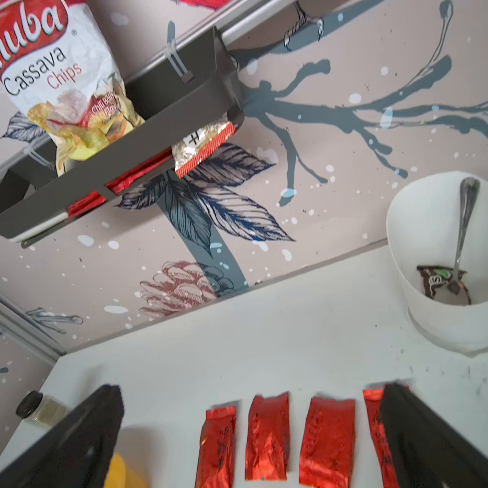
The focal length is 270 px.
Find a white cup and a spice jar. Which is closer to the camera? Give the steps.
White cup: pixel (422, 221), depth ~ 34.1 cm
Spice jar: pixel (40, 409), depth ~ 50.2 cm
Comparison: 34.1 < 50.2
Answer: white cup
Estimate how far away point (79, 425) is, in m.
0.074
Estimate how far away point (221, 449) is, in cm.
37.4
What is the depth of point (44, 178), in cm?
45.4
